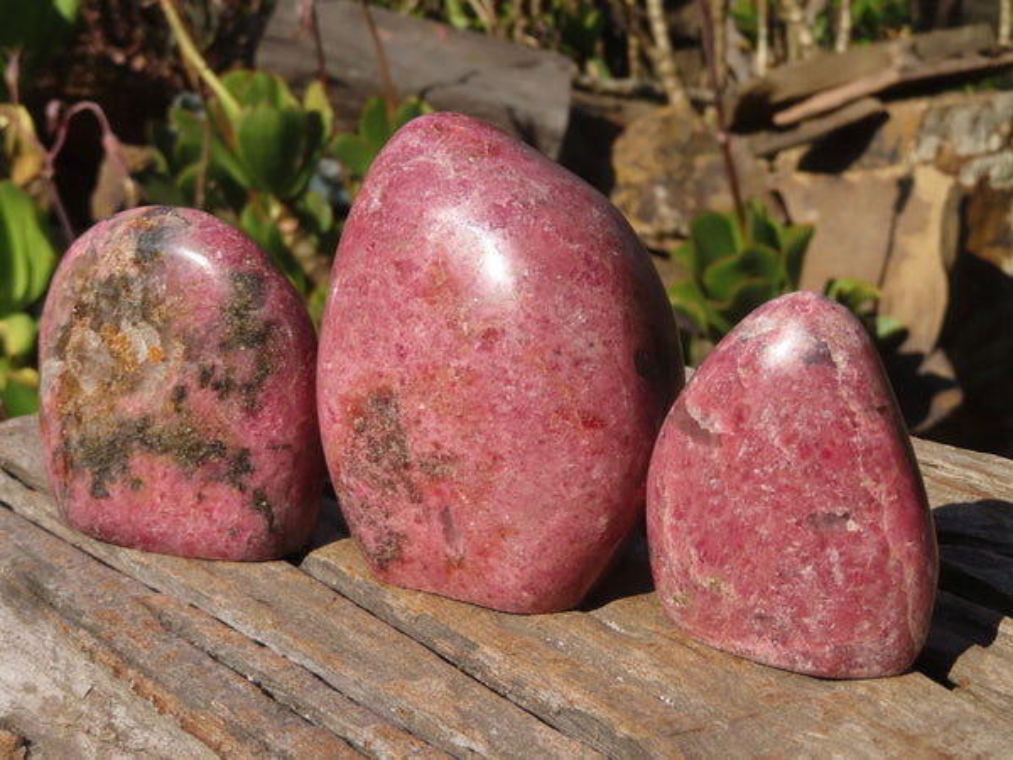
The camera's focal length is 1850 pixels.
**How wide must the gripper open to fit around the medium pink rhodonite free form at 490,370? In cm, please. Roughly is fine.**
9 cm or so.

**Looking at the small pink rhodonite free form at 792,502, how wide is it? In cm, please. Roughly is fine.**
I'd put it at 7 cm.

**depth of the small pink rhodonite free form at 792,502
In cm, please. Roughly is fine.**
Maybe 45 cm.

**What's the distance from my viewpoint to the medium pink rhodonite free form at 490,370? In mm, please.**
Its depth is about 469 mm.

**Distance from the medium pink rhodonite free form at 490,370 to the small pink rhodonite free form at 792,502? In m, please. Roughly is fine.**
Best guess: 0.08 m.

